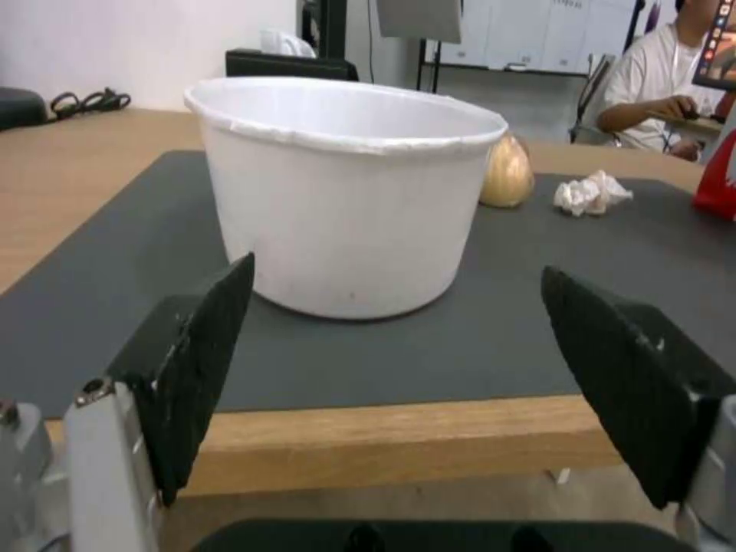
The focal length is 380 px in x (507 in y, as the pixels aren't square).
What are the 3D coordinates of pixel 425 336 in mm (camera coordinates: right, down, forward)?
(40, 30, 248)

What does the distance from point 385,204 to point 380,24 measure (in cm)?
193.6

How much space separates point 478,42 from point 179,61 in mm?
2482

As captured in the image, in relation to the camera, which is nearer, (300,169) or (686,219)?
(300,169)

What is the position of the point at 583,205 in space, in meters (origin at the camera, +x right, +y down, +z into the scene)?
(0.256, -0.063, 0.435)

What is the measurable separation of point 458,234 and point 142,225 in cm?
27.5

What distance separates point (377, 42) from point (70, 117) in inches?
96.58

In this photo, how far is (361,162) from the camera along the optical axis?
0.647 feet

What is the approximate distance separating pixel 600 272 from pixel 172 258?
1.211ft

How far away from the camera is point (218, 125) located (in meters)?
0.204

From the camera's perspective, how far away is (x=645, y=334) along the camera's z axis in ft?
0.280

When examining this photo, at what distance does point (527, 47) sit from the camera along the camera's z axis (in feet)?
8.992

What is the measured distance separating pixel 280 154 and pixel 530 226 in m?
0.314

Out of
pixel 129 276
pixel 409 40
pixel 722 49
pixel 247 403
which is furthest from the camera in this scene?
pixel 409 40

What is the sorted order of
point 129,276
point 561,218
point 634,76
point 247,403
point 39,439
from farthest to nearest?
point 634,76
point 561,218
point 129,276
point 247,403
point 39,439

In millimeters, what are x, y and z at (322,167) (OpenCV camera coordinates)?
(-23, -43, 198)

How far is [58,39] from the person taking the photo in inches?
26.65

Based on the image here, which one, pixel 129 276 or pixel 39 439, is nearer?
pixel 39 439

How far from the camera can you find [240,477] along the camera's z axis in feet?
0.600

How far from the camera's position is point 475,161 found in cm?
23.0

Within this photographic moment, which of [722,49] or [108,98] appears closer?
[108,98]

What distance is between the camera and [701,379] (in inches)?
2.92

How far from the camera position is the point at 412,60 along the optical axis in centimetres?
279.5
